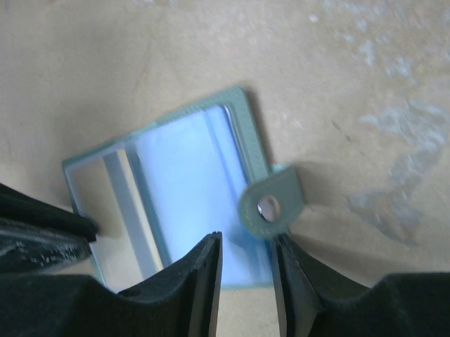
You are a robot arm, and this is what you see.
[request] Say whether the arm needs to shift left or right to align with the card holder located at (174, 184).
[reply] Left!
